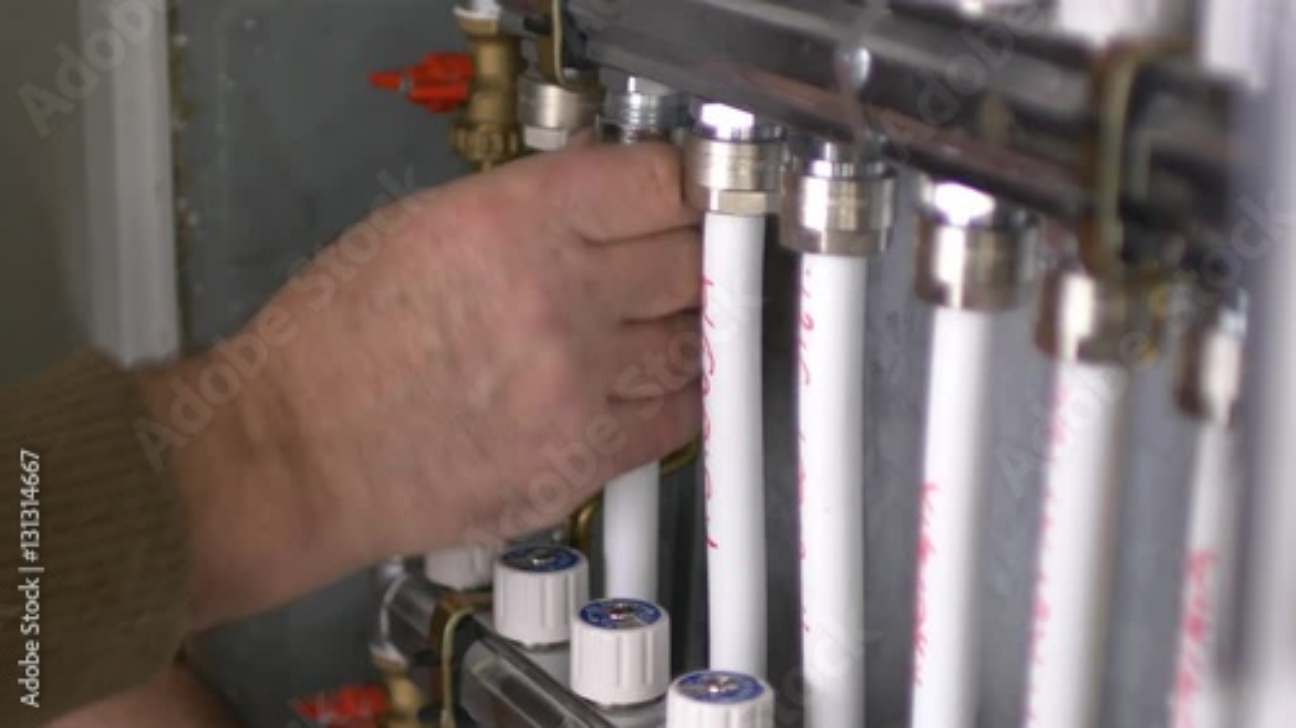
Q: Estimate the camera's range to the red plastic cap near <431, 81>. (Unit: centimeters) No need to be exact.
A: 95
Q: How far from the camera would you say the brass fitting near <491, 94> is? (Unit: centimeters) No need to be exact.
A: 93
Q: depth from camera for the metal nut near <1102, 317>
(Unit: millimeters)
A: 676
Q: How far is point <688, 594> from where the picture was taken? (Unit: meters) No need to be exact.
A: 0.95
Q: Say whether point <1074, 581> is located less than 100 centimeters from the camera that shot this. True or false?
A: true
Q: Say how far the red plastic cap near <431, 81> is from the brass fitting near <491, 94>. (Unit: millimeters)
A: 30
